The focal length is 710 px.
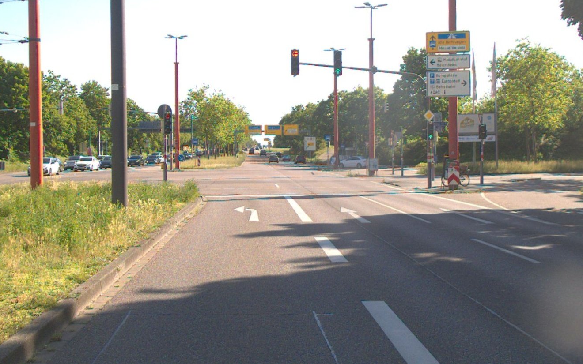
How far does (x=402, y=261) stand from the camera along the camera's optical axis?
10.6 m

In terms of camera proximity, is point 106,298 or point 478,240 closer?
point 106,298

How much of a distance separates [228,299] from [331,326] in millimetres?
1544

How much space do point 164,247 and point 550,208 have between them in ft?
47.0

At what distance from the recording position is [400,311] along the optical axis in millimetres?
7227

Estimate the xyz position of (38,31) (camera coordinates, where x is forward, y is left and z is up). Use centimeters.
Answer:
(2443, 880, 497)

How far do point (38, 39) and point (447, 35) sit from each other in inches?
725

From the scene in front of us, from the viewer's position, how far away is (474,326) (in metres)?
6.62

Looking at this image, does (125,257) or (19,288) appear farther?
(125,257)

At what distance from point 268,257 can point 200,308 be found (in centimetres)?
358

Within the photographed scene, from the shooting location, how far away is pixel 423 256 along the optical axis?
37.3 ft

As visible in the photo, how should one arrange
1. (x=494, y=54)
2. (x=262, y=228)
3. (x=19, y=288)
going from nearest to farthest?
1. (x=19, y=288)
2. (x=262, y=228)
3. (x=494, y=54)

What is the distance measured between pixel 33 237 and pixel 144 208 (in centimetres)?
439

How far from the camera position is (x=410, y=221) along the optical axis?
56.5ft

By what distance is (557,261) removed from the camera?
10.7 meters

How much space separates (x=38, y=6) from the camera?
2442cm

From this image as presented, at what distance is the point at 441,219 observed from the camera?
1766 centimetres

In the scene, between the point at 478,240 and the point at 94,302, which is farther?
the point at 478,240

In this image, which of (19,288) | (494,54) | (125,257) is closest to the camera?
(19,288)

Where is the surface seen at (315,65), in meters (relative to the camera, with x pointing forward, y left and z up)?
(33.60, -1.12, 5.25)

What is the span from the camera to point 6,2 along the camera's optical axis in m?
24.6

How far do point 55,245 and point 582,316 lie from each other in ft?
22.0

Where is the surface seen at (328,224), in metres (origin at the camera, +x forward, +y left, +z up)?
(16.14, -0.84, -0.91)
